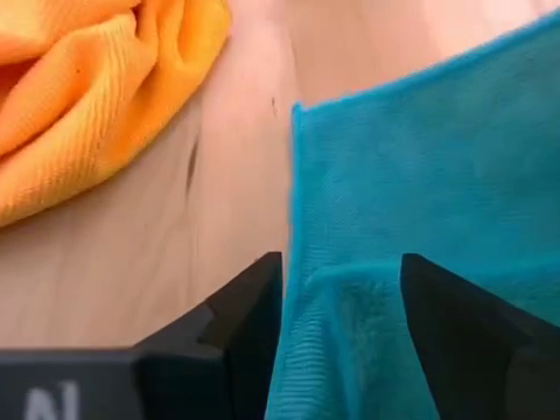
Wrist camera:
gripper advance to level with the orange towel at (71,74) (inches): 2.2
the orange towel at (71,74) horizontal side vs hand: left
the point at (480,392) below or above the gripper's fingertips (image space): below
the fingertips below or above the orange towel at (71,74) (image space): below
